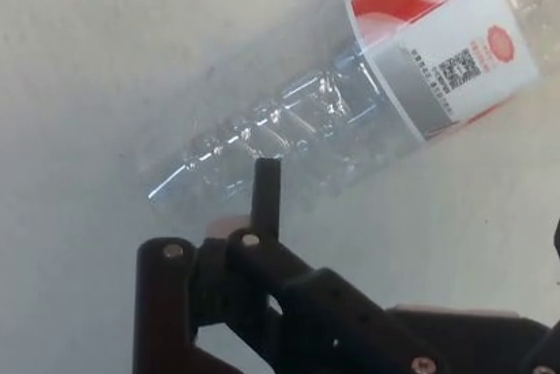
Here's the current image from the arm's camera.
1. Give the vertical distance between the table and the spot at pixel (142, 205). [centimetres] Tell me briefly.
Measured up from the table, the spot at pixel (142, 205) is at 0.0 centimetres.
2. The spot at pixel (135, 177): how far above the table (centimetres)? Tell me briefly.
Relative to the table, the height of the spot at pixel (135, 177) is 0.0 centimetres.
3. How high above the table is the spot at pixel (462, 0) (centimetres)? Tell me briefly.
The spot at pixel (462, 0) is 6.0 centimetres above the table.
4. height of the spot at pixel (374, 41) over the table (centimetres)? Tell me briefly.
Relative to the table, the height of the spot at pixel (374, 41) is 5.7 centimetres.
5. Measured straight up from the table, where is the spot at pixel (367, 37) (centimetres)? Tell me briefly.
Relative to the table, the height of the spot at pixel (367, 37) is 5.6 centimetres.
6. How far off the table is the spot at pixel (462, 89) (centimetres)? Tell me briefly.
Measured up from the table, the spot at pixel (462, 89) is at 6.4 centimetres.
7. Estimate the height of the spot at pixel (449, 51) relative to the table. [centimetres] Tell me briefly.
The spot at pixel (449, 51) is 6.2 centimetres above the table.
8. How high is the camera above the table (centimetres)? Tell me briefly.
The lens's height over the table is 33.3 centimetres.
